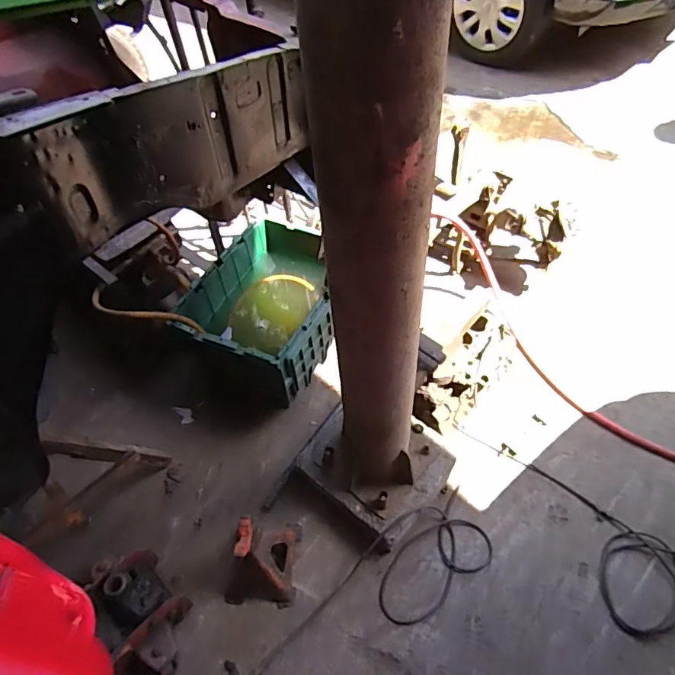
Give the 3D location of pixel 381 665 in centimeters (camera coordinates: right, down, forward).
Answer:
(10.5, 79.0, 120.2)

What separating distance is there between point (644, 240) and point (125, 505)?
2159 mm

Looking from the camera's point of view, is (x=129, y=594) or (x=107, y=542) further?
(x=107, y=542)

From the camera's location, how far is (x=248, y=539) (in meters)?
1.167

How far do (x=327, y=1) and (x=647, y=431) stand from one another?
157.1cm

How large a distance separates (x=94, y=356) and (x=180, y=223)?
91.9cm

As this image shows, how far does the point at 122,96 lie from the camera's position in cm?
75.6

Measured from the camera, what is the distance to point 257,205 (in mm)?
2289

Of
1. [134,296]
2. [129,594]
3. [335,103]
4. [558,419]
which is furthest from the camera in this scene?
[134,296]

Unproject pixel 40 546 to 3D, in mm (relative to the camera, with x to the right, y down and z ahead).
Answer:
(-792, 558, 1333)

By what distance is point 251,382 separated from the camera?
1658mm

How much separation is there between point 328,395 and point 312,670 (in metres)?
0.786

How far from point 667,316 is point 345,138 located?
175.0 centimetres

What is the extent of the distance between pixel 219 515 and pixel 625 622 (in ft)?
3.625

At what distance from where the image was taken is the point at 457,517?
1417 millimetres

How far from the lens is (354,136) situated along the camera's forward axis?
1.887ft

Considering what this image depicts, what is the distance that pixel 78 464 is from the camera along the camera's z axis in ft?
4.814

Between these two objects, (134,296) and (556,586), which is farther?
(134,296)

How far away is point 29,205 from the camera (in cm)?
71.8

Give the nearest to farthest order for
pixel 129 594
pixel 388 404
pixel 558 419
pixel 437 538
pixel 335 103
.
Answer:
pixel 335 103 → pixel 388 404 → pixel 129 594 → pixel 437 538 → pixel 558 419

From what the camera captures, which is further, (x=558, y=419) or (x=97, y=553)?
(x=558, y=419)

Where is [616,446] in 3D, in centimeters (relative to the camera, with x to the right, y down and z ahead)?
(85.5, 33.3, 152.9)

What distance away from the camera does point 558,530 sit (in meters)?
1.376
